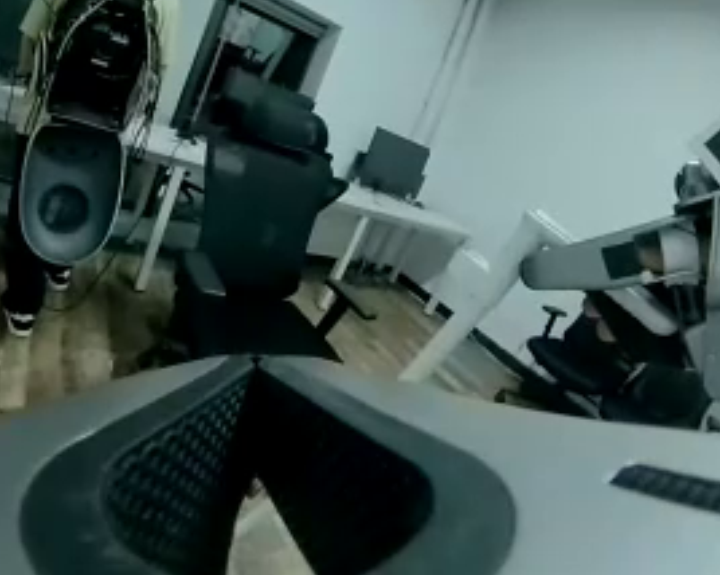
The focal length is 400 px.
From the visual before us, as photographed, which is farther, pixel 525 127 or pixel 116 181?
pixel 525 127

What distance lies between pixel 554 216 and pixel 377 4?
2.007 metres

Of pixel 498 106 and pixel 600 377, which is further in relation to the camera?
pixel 498 106

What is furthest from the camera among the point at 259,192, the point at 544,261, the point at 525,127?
the point at 525,127

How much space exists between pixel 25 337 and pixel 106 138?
2.832 ft

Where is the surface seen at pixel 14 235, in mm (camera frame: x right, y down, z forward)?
(-1187, -110, 1102)

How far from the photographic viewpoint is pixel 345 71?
2610mm

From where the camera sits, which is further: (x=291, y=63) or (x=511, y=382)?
(x=511, y=382)

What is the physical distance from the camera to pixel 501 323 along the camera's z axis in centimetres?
326.0

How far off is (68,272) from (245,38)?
72.84 inches

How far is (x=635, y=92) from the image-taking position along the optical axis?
2430 millimetres

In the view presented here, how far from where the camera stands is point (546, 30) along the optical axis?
2.784 m

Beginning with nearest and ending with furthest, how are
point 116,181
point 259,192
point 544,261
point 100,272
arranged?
point 544,261
point 116,181
point 259,192
point 100,272

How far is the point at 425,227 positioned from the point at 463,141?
105.9cm

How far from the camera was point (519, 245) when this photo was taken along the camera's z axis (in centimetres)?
27.9

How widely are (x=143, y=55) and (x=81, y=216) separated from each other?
57.3 centimetres

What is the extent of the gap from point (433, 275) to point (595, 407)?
1614mm

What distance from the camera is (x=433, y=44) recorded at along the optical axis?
9.732ft

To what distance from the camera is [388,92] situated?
2931 millimetres

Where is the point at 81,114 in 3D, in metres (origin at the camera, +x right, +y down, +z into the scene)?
(-0.816, -0.479, 0.935)

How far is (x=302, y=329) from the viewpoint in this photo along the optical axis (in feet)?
4.874

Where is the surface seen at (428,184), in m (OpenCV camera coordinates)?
(0.641, -0.906, 3.657)

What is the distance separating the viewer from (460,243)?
137.05 inches
